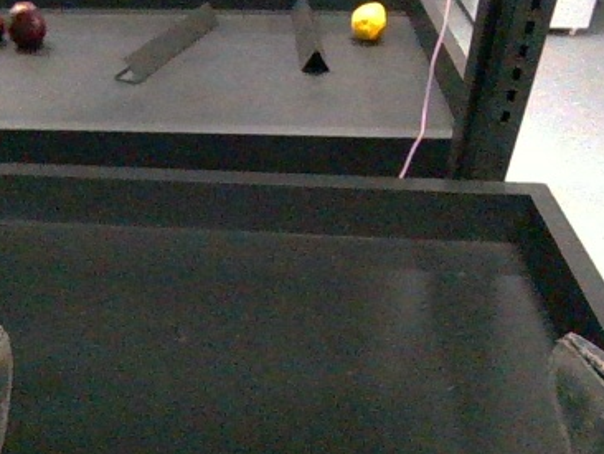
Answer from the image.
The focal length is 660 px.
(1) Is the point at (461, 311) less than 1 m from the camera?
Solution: Yes.
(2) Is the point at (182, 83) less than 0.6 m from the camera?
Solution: No.
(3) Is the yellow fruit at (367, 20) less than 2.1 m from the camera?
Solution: Yes.
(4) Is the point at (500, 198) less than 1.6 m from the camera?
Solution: Yes.
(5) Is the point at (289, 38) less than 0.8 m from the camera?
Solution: No.
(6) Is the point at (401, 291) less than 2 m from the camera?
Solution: Yes.
